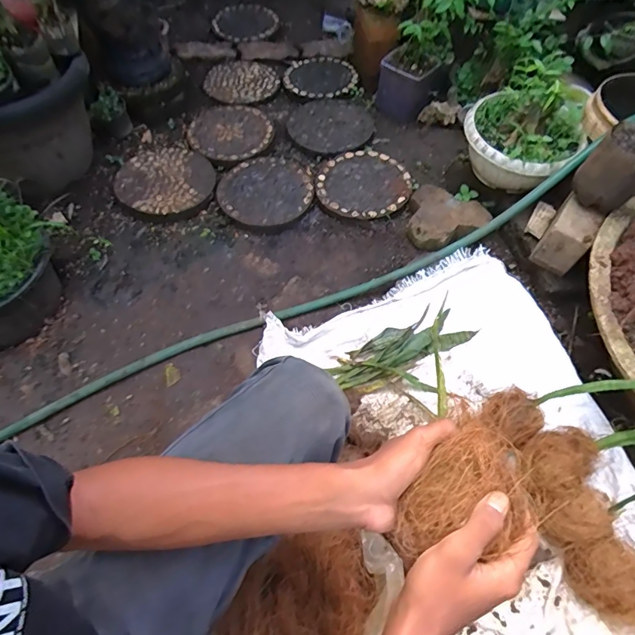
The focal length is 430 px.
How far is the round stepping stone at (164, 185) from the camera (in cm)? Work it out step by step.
Opposite edges: (113, 180), (216, 180)
Actual size: about 27.1 cm
Size in the image = 216 - 113 = 103 px
Distance = focal length * actual size / size in the image = 430 * 27.1 / 103 = 113.1 cm
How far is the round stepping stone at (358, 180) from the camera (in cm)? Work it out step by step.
Opposite edges: (314, 185), (413, 186)
Actual size: about 26.7 cm
Size in the image = sqrt((413 - 314)^2 + (186 - 185)^2) = 99 px
Distance = focal length * actual size / size in the image = 430 * 26.7 / 99 = 116.0 cm
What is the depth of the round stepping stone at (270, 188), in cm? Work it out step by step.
Opposite edges: (216, 192), (314, 192)
Actual size: about 25.9 cm
Size in the image = 314 - 216 = 98 px
Distance = focal length * actual size / size in the image = 430 * 25.9 / 98 = 113.6 cm
